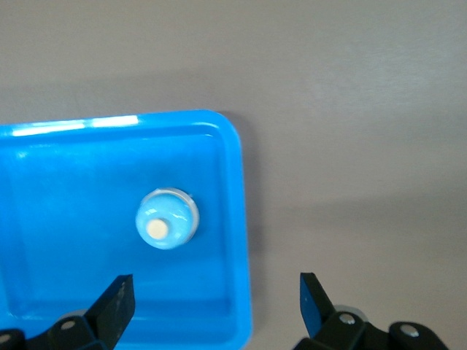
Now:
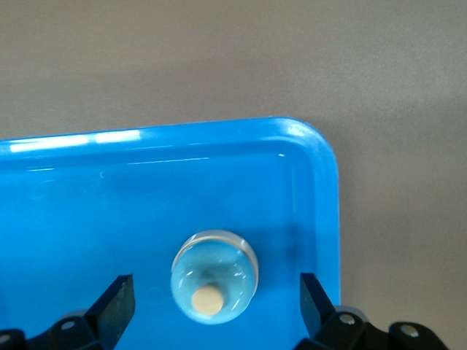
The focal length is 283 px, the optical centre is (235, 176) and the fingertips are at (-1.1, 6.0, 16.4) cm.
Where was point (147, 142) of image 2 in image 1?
[122, 126]
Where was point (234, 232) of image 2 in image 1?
[182, 190]
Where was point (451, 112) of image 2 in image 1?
[324, 108]
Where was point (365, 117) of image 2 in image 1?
[265, 111]
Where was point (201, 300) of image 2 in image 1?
[153, 227]
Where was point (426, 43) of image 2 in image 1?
[305, 62]
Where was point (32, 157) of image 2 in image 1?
[43, 136]
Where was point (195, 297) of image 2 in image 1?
[150, 226]
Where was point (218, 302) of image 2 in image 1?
[164, 230]
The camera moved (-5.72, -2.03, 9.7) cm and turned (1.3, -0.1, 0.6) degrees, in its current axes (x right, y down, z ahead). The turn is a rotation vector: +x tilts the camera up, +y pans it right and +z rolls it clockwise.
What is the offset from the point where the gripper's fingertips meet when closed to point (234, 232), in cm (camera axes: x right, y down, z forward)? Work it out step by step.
In image 1: (182, 190)
Lens distortion: small
Without the rotation = (182, 190) rotated by (-1.3, 0.1, -0.6) degrees = (183, 197)
Disparity in x = 183 − 234 = -51 px
Pixels from centre = 183 − 235 = -52 px
Depth = (focal length × move right − pixels from centre × move ahead) / disparity = (283 × (-5.72) − (-52) × 9.7) / (-51) = (-1618.76 − (-504.4)) / (-51) = -1114.36 / (-51) = 21.9 cm
Right of the camera = (x − centre x) × depth / focal length = (234 − 235) × 21.9 / 283 = -0.1 cm
Down from the camera = (y − centre y) × depth / focal length = (232 − 176) × 21.9 / 283 = 4.3 cm
From the fingertips = (right, down, depth) − fingertips = (-0.1, 4.3, 21.9) − (-1.1, 6.0, 16.4) = (1.0, -1.7, 5.5) cm
If I closed now, would that point be between the fingertips? no
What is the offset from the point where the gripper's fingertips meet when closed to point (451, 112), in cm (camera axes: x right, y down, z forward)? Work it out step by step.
In image 1: (324, 108)
Lens distortion: small
Without the rotation = (324, 108) rotated by (-1.3, 0.1, -0.6) degrees = (323, 114)
Disparity in x = 323 − 451 = -128 px
Pixels from centre = 323 − 235 = 88 px
Depth = (focal length × move right − pixels from centre × move ahead) / disparity = (283 × (-5.72) − 88 × 9.7) / (-128) = (-1618.76 − 853.6) / (-128) = -2472.36 / (-128) = 19.3 cm
Right of the camera ≈ 14.9 cm
Down from the camera ≈ -4.4 cm
From the fingertips = (right, down, depth) − fingertips = (14.9, -4.4, 19.3) − (-1.1, 6.0, 16.4) = (16.0, -10.4, 2.9) cm
If I closed now, would that point be between the fingertips? no
